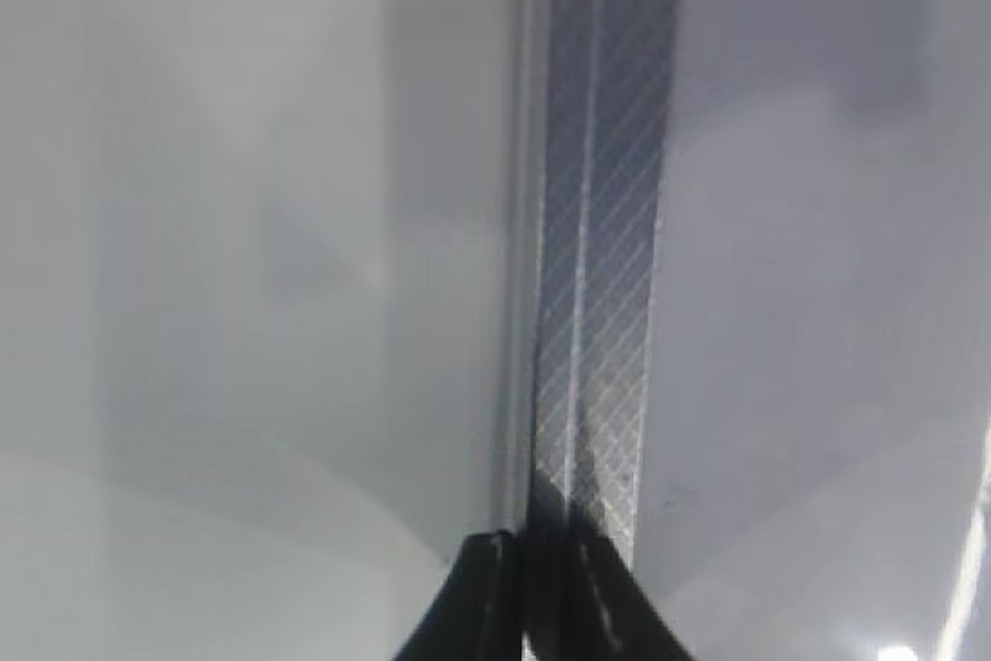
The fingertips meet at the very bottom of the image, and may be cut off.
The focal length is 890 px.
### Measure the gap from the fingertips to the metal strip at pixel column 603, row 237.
roughly 5.4 cm

